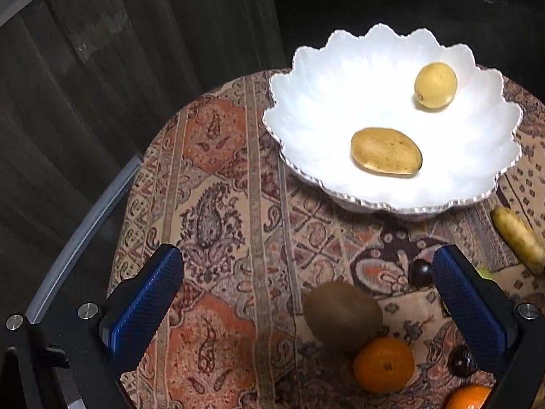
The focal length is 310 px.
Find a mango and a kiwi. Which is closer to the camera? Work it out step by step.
Mango: at (386, 151), depth ≈ 30.1 cm
Kiwi: at (342, 314), depth ≈ 20.3 cm
Depths: 20.3 < 30.1
Closer: kiwi
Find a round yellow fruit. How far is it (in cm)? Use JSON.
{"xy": [435, 85], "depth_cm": 33.8}
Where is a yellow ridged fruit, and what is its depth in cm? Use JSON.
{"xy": [517, 237], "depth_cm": 23.7}
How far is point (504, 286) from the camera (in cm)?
23.1
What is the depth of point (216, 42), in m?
0.552
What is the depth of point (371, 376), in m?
0.179
